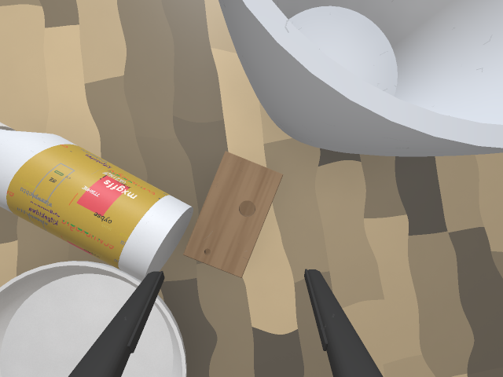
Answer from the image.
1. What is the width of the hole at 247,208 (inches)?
0.4
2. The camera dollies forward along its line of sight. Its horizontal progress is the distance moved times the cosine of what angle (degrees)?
89
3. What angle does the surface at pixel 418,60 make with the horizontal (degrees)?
75
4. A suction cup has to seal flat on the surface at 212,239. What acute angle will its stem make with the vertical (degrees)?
0
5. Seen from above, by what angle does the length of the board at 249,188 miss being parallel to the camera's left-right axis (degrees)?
68
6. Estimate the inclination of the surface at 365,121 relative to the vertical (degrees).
4
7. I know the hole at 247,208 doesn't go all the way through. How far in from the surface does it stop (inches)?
0.3
